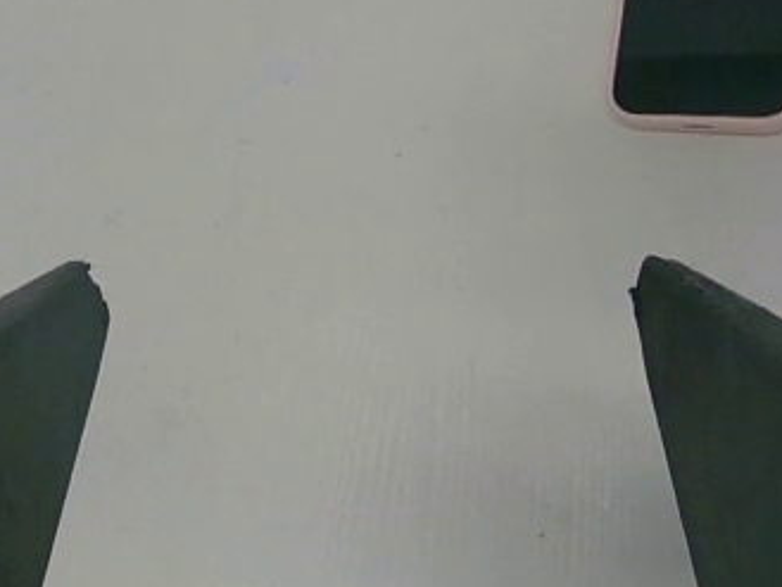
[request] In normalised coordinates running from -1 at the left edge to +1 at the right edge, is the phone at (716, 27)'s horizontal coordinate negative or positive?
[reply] Positive.
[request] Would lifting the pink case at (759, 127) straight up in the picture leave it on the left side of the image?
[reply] No.
